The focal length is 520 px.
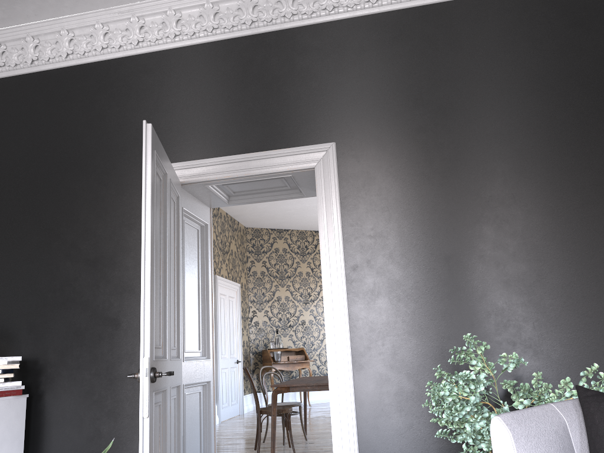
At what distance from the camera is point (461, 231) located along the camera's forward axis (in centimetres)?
348

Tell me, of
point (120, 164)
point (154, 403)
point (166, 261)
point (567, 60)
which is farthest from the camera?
point (120, 164)

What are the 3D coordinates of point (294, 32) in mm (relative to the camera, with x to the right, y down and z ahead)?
(-57, -1584, 4045)

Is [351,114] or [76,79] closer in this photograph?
[351,114]

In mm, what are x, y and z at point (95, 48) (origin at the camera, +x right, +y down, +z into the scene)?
(-1706, -1554, 4317)

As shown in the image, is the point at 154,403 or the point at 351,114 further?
the point at 351,114

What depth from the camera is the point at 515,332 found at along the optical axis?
10.8ft

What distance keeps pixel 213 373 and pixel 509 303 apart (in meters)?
2.39

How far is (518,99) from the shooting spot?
3593mm

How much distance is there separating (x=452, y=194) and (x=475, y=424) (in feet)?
5.52

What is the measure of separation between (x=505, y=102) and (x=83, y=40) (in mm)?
3385

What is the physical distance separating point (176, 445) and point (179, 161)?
2031 millimetres

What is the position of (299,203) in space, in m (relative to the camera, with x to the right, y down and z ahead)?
(-0.04, -0.65, 10.09)

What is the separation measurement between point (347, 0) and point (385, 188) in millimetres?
1501

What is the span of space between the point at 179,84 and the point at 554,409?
11.3 feet

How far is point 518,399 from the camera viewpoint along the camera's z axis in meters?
2.76

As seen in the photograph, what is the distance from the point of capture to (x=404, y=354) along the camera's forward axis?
339cm

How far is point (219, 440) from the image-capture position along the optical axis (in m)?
6.94

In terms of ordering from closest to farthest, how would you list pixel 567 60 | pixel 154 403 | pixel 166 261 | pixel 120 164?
pixel 154 403
pixel 166 261
pixel 567 60
pixel 120 164

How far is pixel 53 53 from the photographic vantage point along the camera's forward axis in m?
4.42

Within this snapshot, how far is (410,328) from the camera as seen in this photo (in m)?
3.42

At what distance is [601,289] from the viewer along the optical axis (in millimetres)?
3244
